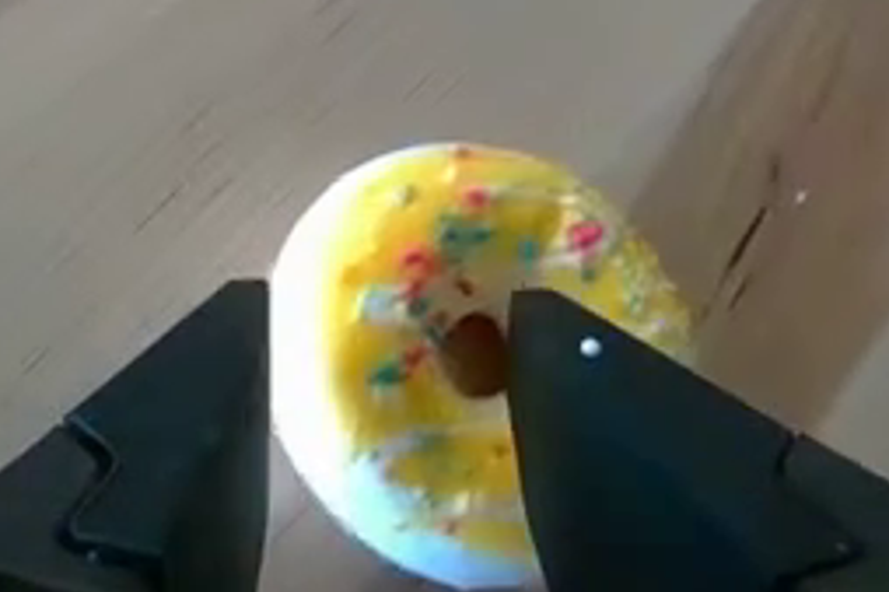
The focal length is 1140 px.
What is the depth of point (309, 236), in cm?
12.4
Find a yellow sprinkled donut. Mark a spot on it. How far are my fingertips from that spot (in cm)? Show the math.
Where the fingertips would meet: pixel (414, 347), depth ≈ 11.0 cm
Yellow sprinkled donut: pixel (404, 425), depth ≈ 11.3 cm
Forward = object depth − fingertip depth = 11.3 − 11.0 = 0.3 cm
Right of the fingertips ≈ -0.1 cm
Down from the fingertips ≈ 0.9 cm
Total distance = √(forward² + right² + down²) = √(0.3² + (-0.1)² + 0.9²) = 1.0 cm
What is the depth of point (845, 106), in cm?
17.1
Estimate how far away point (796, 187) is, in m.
0.16
